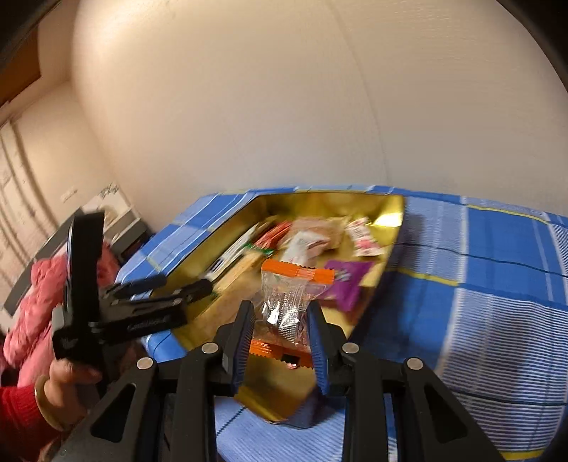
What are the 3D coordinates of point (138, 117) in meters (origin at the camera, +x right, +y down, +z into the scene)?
(-0.710, -0.657, 0.784)

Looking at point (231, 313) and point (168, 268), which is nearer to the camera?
point (231, 313)

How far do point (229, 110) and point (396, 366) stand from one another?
0.609 metres

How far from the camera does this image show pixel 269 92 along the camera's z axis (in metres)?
0.388

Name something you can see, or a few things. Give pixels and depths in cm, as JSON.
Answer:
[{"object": "orange-edged candy", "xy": [291, 301], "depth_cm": 12.0}]

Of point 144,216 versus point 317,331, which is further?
point 144,216

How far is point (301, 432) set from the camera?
12.7 cm

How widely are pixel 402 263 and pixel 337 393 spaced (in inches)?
7.95

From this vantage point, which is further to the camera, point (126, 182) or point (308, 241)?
point (126, 182)

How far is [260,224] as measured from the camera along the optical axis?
40.5 centimetres

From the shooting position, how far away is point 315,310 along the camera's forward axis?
106 mm

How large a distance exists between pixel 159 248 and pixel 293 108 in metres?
0.517

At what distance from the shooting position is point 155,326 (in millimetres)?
139

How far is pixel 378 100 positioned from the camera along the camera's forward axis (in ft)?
0.919

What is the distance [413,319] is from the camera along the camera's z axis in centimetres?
16.8

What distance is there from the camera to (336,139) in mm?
386

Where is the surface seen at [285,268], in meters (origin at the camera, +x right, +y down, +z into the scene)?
(0.004, 0.013, 0.134)

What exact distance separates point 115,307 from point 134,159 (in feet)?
4.911
